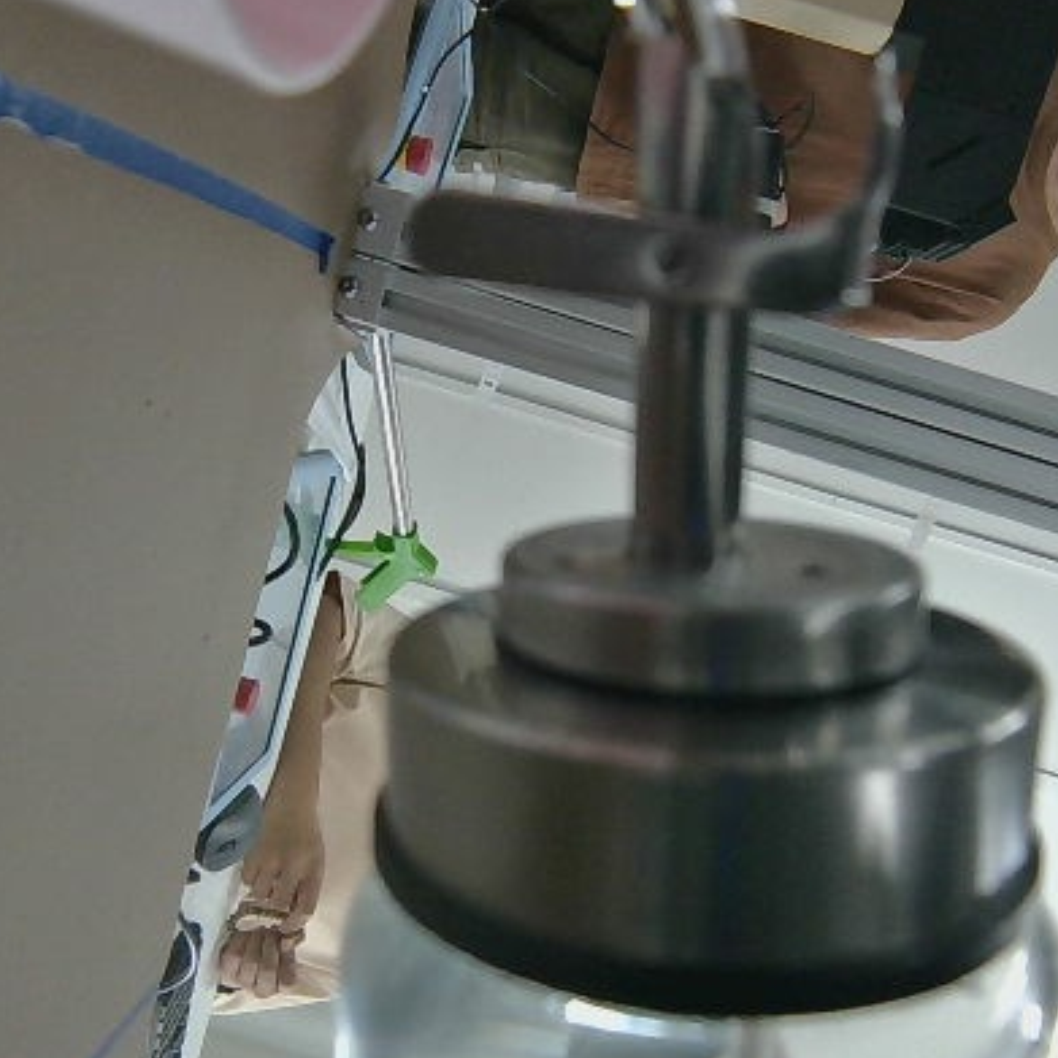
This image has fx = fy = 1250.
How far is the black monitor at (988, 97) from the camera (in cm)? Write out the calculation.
Physical size ≈ 12.3 cm
Edge pixels: (909, 74), (1037, 112)
Size in pixels = √((1037 − 909)² + (112 − 74)²) = 134 px
Depth = focal length × physical size / size in pixels = 1250 × 12.3 / 134 = 114.7 cm
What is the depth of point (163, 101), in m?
0.356
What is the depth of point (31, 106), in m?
0.289
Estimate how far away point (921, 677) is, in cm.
19.0
